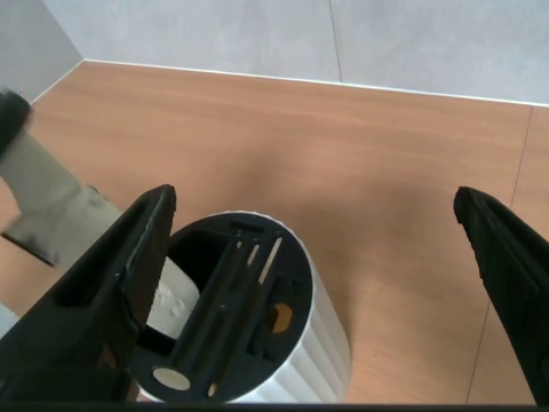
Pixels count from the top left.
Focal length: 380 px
Estimate the distance between the camera and the spot at column 215, row 345. Measure in centimeters. Use a full sentence.
Answer:
Seen from the camera, the spot at column 215, row 345 lies at a depth of 24.2 cm.
Is the spot at column 97, row 341 more distant from the camera than 20 cm? Answer yes or no.
Answer:
No.
From this vantage point, how far off is the spot at column 327, row 102 in centimeters? Use a full sentence.
Answer:
The depth at the spot at column 327, row 102 is 68.8 cm.
need distance the spot at column 518, row 87 to the spot at column 215, row 345
Measure in centimeters. Use a full sentence.
Answer:
From the spot at column 518, row 87 to the spot at column 215, row 345 it is 56.9 cm.
Camera-to-spot at column 280, row 148 range in centimeters? Use a full sentence.
Answer:
From the lens, the spot at column 280, row 148 is about 65.1 cm away.
How much farther into the scene does the spot at column 379, row 116 lie than the spot at column 518, row 87 in centimeters? Use a full sentence.
Answer:
Relative to the camera, the spot at column 379, row 116 is deeper than the spot at column 518, row 87 by 9.3 cm.
